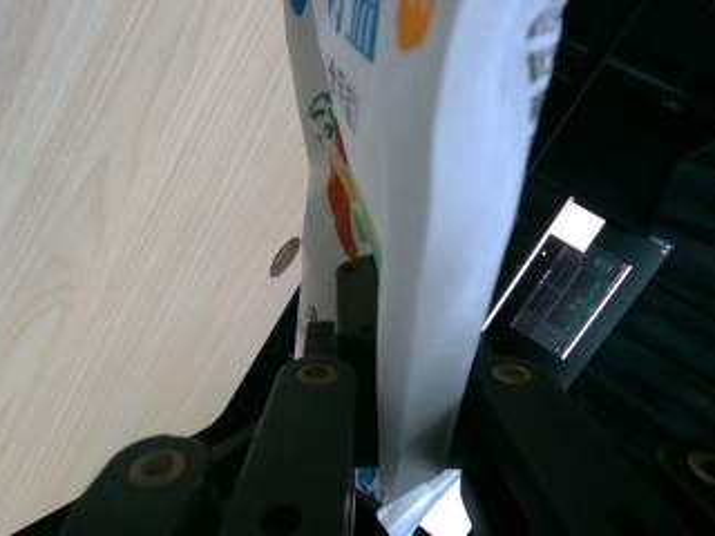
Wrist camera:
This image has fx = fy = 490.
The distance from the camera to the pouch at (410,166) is 2 inches.
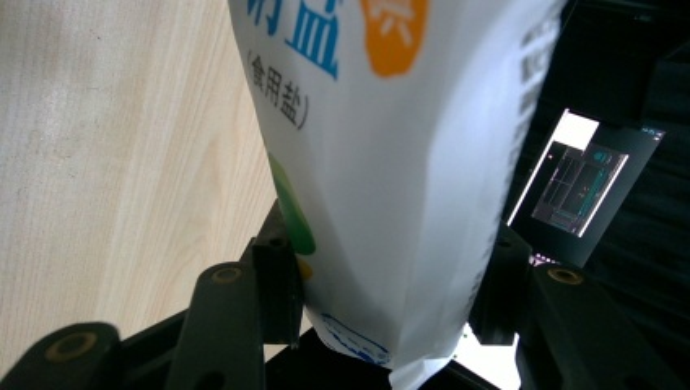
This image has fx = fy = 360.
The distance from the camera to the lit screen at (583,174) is 46 inches.
